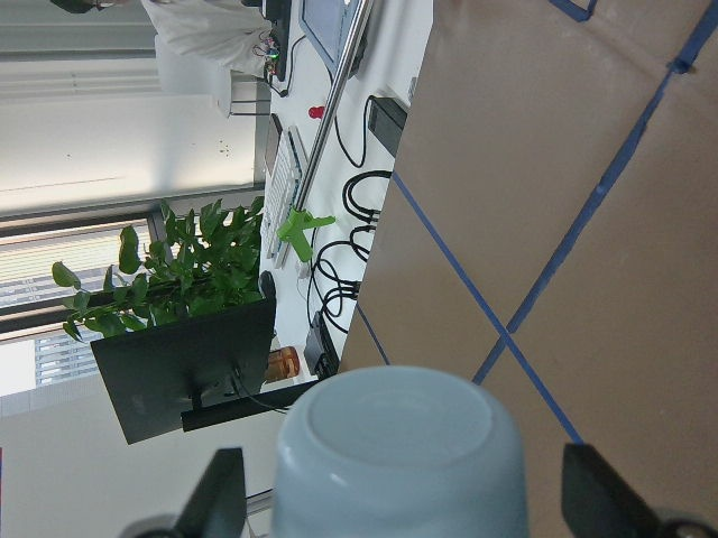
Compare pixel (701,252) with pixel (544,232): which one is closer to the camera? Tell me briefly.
Between pixel (701,252) and pixel (544,232), the lens is nearest to pixel (701,252).

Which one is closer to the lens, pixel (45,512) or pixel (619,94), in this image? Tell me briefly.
Of pixel (45,512) and pixel (619,94), the one in front from the camera's view is pixel (619,94).

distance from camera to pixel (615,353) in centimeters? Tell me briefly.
The z-distance from the camera to pixel (615,353) is 36.0 centimeters.

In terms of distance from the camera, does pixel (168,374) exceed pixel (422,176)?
yes

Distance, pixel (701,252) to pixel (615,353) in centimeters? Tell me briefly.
Straight-line distance, pixel (701,252) to pixel (615,353): 9.7 centimeters.

